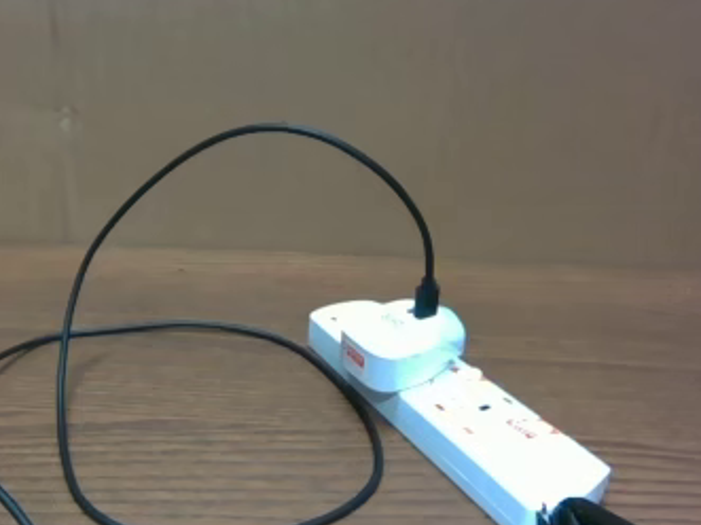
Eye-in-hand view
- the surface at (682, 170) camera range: 0.65 m.
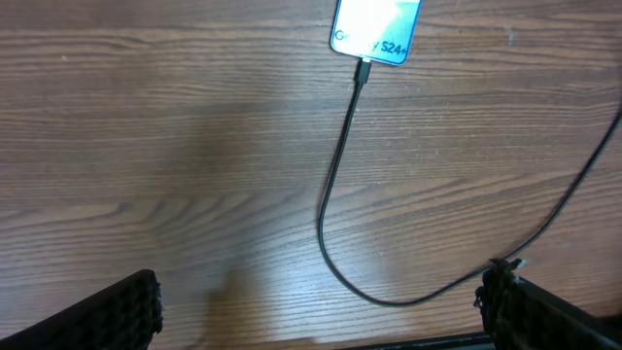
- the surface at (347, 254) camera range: 0.35 m.
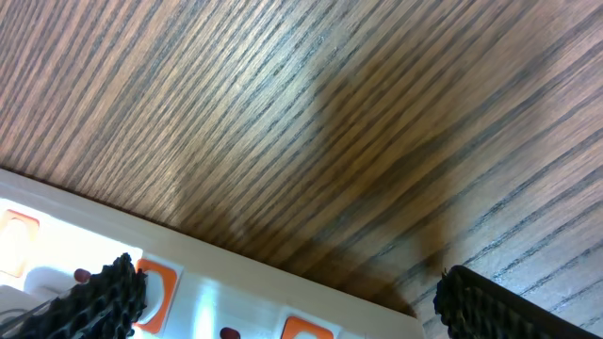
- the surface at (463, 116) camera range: 0.09 m.
